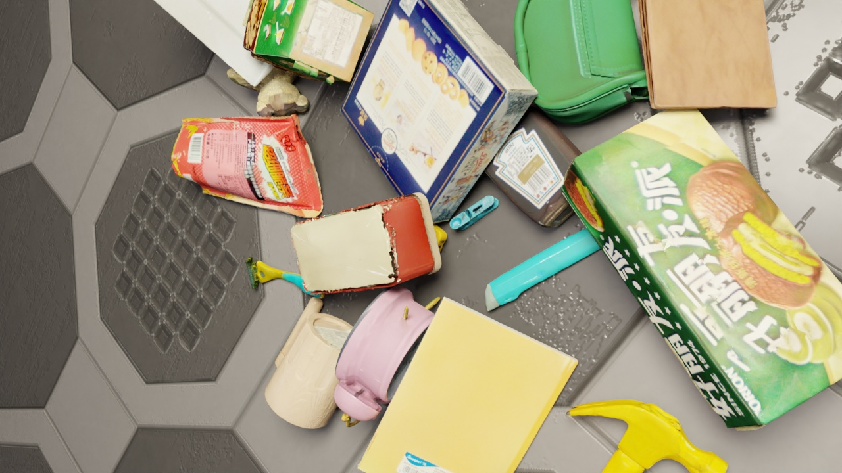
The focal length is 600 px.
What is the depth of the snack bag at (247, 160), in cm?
76.5
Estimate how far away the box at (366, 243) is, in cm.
63.7
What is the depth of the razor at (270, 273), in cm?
75.5
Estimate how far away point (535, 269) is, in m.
0.59
